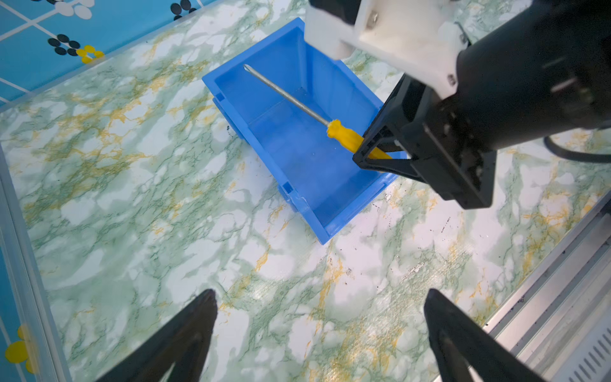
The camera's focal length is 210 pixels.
* **the screwdriver at [344, 133] camera range:** 20.3 cm
* **the bin at [297, 159] camera distance:** 35.3 cm
* **the surface at [434, 186] z distance from camera:** 12.7 cm
* **the surface at [122, 222] observed depth:** 31.9 cm
* **farther of the surface at [335, 263] and the surface at [216, 42]:** the surface at [216, 42]
* **estimated depth of the surface at [268, 146]:** 35.8 cm
* **estimated depth of the surface at [364, 204]:** 28.9 cm
